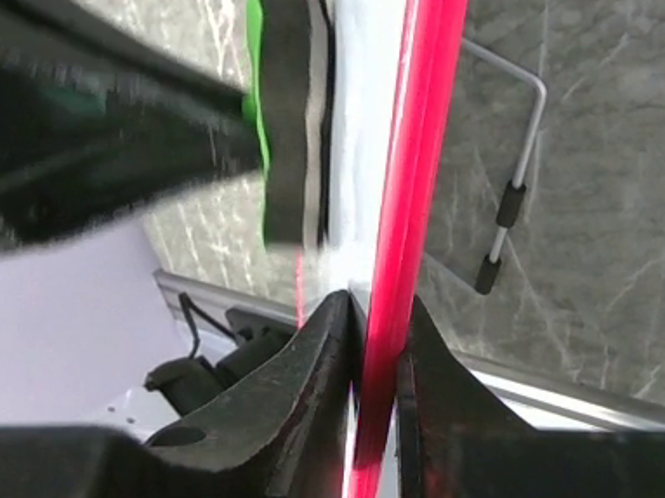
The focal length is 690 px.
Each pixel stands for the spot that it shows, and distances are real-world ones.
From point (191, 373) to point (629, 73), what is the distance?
1.486 ft

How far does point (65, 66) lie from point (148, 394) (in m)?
0.438

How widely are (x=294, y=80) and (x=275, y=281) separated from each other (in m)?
0.471

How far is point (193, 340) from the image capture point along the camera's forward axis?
0.906 meters

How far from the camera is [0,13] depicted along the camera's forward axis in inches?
6.93

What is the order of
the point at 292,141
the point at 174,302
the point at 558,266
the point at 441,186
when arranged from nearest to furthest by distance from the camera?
the point at 292,141, the point at 558,266, the point at 441,186, the point at 174,302

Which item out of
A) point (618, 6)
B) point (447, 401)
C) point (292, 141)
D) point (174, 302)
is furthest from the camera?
point (174, 302)

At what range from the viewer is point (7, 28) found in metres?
0.175

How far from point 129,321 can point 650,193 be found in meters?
0.734

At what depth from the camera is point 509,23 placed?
0.993 feet

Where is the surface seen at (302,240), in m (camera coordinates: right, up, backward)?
(-0.008, 0.003, -0.202)

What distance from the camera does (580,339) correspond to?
1.205ft

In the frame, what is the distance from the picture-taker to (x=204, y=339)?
870mm

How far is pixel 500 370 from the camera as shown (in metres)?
0.438

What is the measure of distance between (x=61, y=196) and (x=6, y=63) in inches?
1.78

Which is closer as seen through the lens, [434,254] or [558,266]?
[558,266]

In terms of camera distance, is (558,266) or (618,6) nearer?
(618,6)

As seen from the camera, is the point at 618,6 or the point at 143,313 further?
the point at 143,313

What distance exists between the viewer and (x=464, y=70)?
338 millimetres

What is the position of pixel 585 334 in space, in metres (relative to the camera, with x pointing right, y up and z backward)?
(0.138, -0.046, -0.362)

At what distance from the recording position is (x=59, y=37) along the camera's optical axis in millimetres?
183

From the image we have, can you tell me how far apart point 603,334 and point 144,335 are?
2.233ft

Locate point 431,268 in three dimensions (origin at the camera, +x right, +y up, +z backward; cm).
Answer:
(6.5, -1.2, -44.1)
